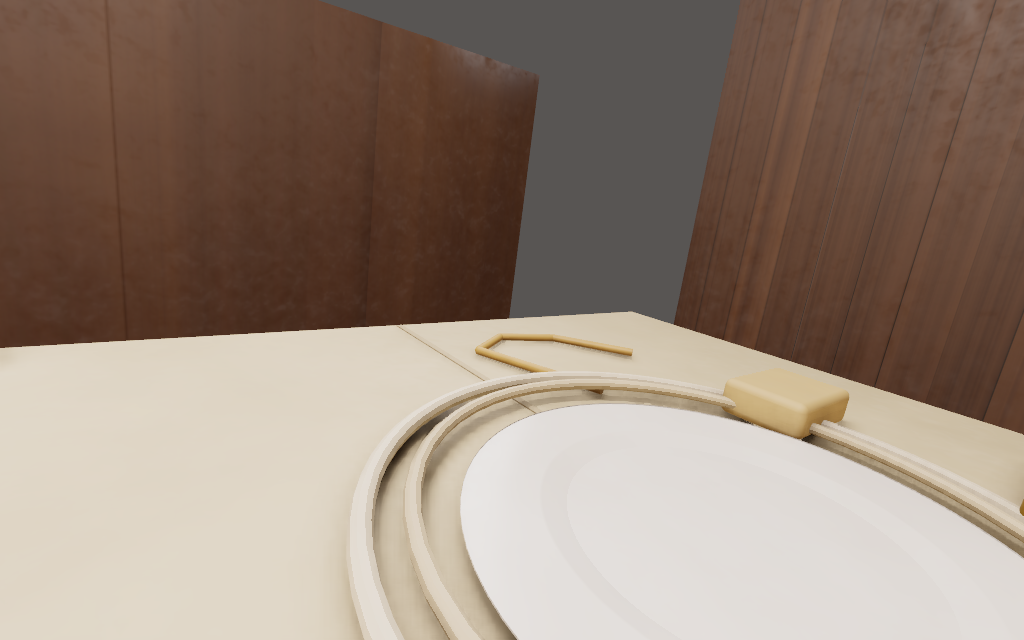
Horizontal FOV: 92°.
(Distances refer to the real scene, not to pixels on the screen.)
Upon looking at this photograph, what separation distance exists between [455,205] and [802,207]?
153.0 cm

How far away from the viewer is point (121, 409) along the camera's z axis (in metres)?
0.552

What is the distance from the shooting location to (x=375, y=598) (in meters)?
0.309

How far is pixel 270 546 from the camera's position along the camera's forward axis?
1.242 ft

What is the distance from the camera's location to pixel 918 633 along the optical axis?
36.7 centimetres

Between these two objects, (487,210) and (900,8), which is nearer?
(900,8)

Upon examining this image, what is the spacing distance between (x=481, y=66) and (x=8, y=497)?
7.935 ft

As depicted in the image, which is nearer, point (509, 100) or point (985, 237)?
point (985, 237)

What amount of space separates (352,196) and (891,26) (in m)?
1.948

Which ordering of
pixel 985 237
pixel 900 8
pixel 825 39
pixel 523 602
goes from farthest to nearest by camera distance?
pixel 825 39, pixel 900 8, pixel 985 237, pixel 523 602

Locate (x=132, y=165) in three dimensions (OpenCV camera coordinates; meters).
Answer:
(-1.301, -0.530, 1.695)

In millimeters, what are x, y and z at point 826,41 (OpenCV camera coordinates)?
(958, -849, 1507)

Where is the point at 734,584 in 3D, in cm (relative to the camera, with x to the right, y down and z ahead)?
(17.7, 21.1, 39.4)

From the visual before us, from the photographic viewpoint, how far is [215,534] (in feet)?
1.259

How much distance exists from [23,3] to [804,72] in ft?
7.756

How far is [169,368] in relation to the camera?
675 millimetres

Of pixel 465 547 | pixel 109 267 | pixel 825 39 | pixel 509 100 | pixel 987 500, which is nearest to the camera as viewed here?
pixel 465 547

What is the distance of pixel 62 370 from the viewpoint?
0.628 m

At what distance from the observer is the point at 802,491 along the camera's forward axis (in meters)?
0.551

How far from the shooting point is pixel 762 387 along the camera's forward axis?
72.1 cm

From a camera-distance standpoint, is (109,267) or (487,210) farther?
(487,210)

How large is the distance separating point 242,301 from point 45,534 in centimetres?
183.0

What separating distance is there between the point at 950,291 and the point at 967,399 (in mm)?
285
